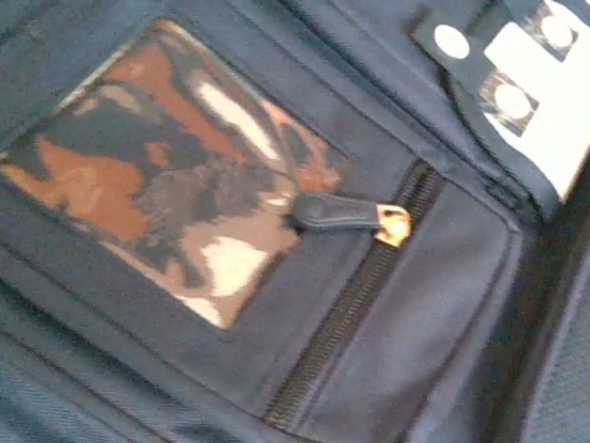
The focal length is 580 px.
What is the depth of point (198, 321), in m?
0.166
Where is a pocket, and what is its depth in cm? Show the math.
Location: (150, 142)
Edges: (13, 32), (432, 394)
Size in pixels = √((432 − 13)² + (394 − 32)²) = 554 px
Physical size ≈ 16.4 cm
Depth = focal length × physical size ÷ size in pixels = 580 × 16.4 ÷ 554 = 17.2 cm
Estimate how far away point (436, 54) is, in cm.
21.9
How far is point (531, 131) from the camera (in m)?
0.227
